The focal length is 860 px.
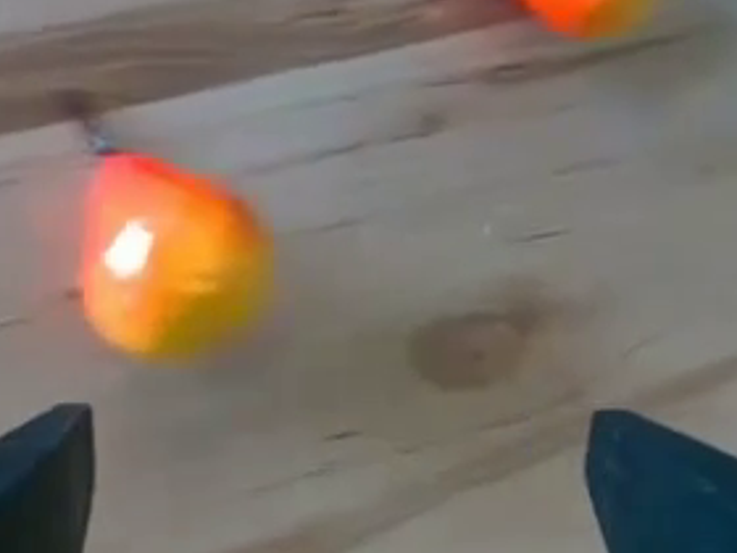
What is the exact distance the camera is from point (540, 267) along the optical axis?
0.637 feet

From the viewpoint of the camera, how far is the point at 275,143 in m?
0.166

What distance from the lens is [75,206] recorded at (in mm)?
150

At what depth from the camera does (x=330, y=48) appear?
0.169m

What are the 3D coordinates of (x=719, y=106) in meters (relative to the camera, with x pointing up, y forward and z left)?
(0.039, 0.211, -0.081)

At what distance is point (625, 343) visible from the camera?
206 millimetres

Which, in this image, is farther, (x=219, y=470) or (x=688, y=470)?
(x=219, y=470)

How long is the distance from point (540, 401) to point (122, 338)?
101mm

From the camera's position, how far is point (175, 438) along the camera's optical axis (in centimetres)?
16.2

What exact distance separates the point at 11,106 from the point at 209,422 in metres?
0.070

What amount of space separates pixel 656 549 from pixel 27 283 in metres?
0.111

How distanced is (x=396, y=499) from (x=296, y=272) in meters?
0.055

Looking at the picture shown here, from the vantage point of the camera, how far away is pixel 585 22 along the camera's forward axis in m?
0.170

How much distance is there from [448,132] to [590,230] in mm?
42

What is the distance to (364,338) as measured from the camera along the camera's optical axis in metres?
0.177

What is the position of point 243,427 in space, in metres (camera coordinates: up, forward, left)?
(-0.030, 0.168, 0.025)

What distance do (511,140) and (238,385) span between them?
0.257 feet

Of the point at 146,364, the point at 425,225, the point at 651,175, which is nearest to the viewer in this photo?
the point at 146,364

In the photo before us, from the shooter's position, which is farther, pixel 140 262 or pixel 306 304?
pixel 306 304

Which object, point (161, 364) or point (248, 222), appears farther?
point (161, 364)

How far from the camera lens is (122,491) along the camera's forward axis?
15.9 cm

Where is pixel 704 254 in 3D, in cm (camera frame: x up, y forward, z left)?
(0.5, 21.3, -7.8)

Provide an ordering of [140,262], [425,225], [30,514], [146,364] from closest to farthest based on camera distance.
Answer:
[30,514]
[140,262]
[146,364]
[425,225]
